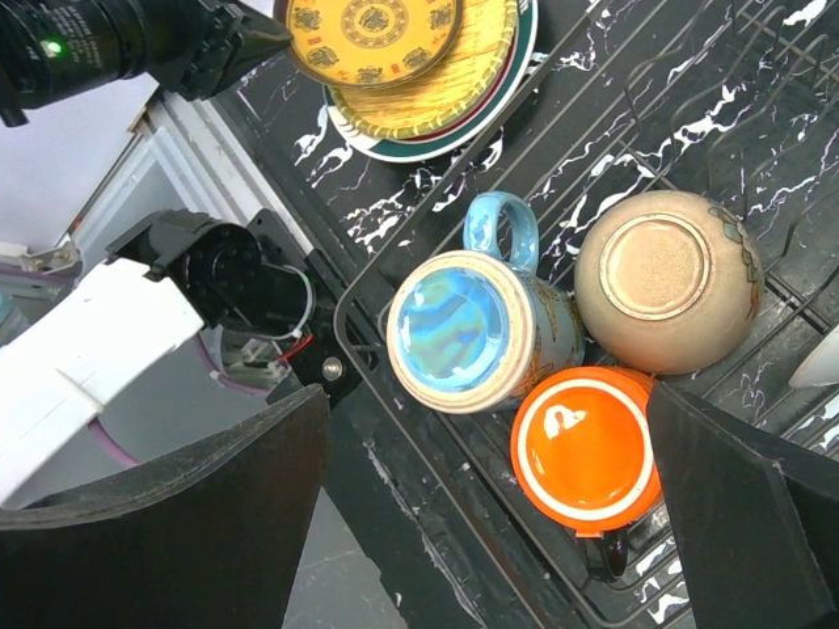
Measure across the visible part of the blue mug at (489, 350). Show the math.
Physical size ≈ 8.7 cm
Edges: (446, 253), (514, 406)
Size in pixels = √((514 - 446)² + (406 - 253)²) = 167 px
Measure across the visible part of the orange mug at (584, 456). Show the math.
Physical size ≈ 11.2 cm
Edges: (580, 367), (590, 570)
Size in pixels = √((590 - 580)² + (570 - 367)²) = 203 px
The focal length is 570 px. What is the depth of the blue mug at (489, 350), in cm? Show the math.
Depth = focal length × physical size / size in pixels = 570 × 8.7 / 167 = 29.7 cm
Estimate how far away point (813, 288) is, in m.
0.35
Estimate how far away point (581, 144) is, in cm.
42.1
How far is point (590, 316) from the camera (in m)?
0.33
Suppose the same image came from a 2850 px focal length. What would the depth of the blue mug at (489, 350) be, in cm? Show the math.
Depth = focal length × physical size / size in pixels = 2850 × 8.7 / 167 = 148.5 cm
